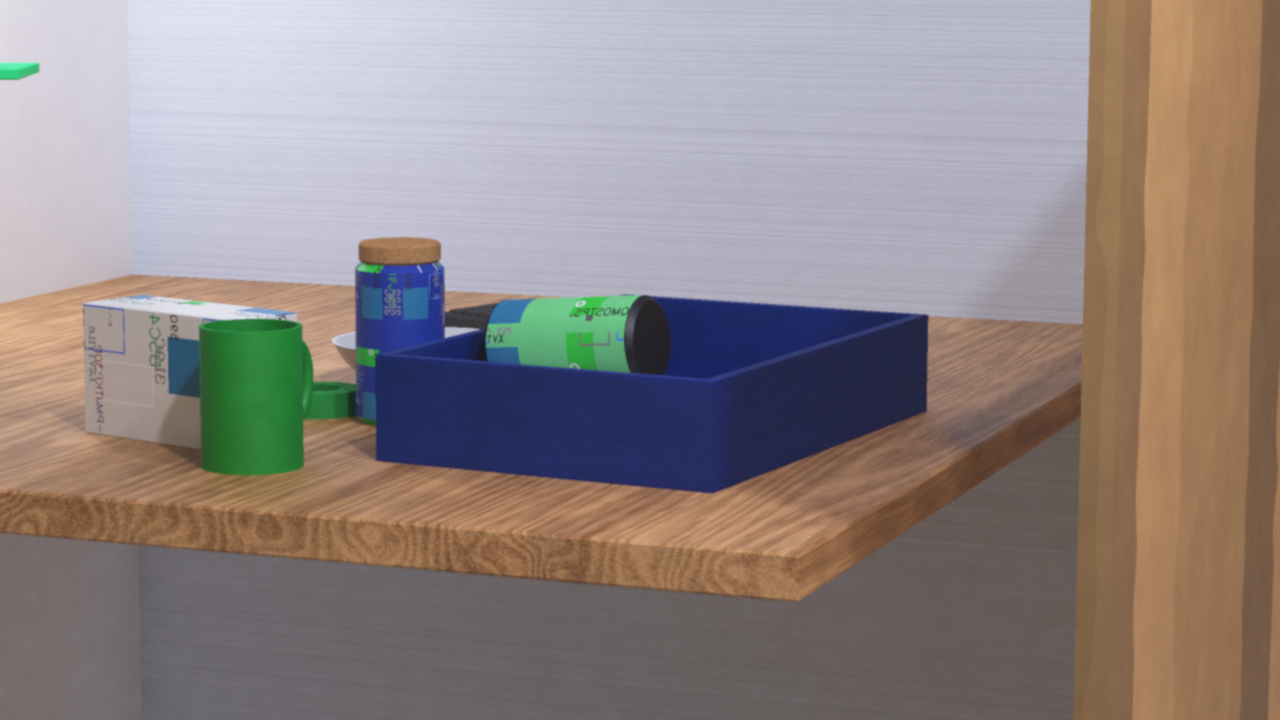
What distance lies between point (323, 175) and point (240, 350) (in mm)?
1058

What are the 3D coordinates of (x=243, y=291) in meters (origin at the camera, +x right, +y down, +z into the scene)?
(-0.392, -0.068, 3.167)

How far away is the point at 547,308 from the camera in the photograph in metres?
2.28

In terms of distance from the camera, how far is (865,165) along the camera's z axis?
3004mm

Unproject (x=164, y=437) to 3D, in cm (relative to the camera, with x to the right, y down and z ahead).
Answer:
(-34.1, 5.6, 229.7)

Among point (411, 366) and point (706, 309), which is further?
point (706, 309)

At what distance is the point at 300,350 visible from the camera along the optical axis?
7.206ft

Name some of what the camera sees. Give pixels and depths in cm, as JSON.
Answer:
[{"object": "mug", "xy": [253, 396], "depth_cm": 217.2}, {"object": "can", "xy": [581, 333], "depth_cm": 225.9}]

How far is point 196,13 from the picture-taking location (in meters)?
3.24

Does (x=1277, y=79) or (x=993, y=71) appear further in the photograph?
(x=993, y=71)

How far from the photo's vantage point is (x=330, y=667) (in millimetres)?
3283

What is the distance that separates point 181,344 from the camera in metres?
2.28

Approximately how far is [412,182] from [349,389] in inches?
30.33

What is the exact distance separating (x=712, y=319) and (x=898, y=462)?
12.75 inches

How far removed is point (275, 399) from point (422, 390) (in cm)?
10.3

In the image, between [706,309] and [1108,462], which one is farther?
[706,309]

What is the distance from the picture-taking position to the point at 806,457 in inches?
88.75

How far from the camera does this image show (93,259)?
3.23m
